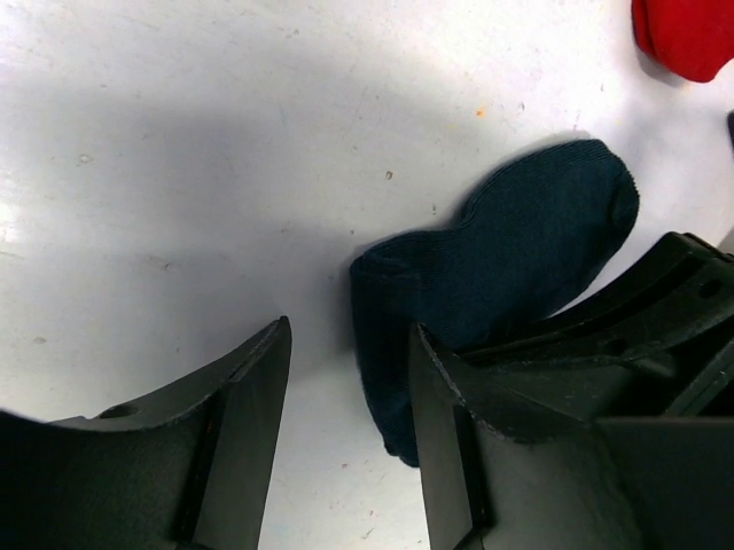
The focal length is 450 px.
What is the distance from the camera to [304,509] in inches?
7.63

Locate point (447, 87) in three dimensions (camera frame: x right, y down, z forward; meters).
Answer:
(0.028, -0.065, 0.152)

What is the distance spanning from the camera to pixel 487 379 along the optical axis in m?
0.096

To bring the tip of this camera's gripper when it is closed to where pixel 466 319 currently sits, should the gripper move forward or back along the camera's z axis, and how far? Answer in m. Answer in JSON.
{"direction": "forward", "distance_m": 0.037}

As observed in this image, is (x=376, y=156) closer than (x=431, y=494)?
No

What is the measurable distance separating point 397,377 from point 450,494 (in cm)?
9.6

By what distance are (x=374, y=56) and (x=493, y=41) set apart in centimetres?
4.9

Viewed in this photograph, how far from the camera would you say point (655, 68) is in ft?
0.677

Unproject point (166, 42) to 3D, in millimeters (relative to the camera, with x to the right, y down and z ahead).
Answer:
(-47, -56, 106)

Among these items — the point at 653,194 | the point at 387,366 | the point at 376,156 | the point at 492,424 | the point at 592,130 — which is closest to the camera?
the point at 492,424

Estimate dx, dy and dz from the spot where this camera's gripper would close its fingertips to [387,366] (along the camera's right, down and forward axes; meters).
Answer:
(0.014, 0.015, 0.019)

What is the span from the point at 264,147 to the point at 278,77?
0.062ft

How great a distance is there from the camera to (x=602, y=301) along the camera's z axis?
0.570 ft

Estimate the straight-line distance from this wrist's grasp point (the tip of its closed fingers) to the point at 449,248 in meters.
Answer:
0.051

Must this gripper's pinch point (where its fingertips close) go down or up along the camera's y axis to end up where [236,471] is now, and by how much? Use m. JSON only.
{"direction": "down", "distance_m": 0.022}

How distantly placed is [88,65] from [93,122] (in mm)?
12

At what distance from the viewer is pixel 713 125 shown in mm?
254

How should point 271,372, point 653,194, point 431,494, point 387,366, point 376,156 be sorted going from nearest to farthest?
point 431,494, point 271,372, point 376,156, point 387,366, point 653,194

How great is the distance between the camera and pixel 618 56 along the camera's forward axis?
190 millimetres

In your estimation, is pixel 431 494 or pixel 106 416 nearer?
pixel 106 416

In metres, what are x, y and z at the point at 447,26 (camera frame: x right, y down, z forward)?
(0.026, -0.081, 0.143)

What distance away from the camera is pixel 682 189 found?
26.3 centimetres

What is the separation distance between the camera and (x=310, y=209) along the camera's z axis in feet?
0.465

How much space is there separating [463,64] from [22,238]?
0.139 meters

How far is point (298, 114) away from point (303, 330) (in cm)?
7.2

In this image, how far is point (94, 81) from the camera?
0.101 m

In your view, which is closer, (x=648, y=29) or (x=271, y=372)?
(x=271, y=372)
